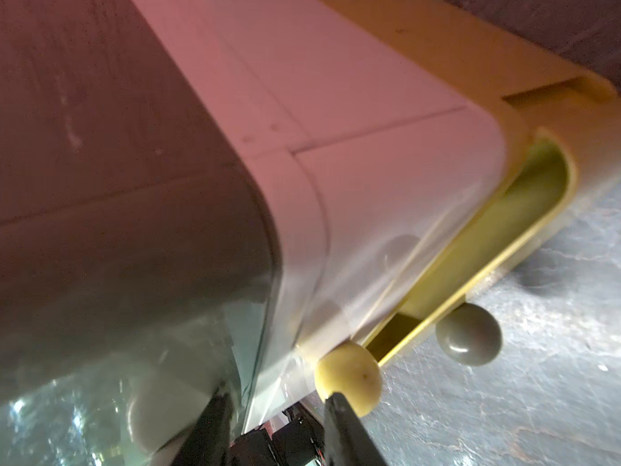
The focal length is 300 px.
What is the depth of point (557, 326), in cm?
15.0
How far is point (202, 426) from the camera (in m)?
0.078
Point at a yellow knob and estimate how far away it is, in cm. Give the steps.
Pixel: (347, 370)
Opposite edges: (318, 362), (381, 390)
Size in the image = sqrt((381 - 318)^2 + (390 - 362)^2) = 69 px
Real size: about 2.8 cm
Distance = focal length * real size / size in the image = 300 * 2.8 / 69 = 12.2 cm
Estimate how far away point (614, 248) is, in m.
0.123
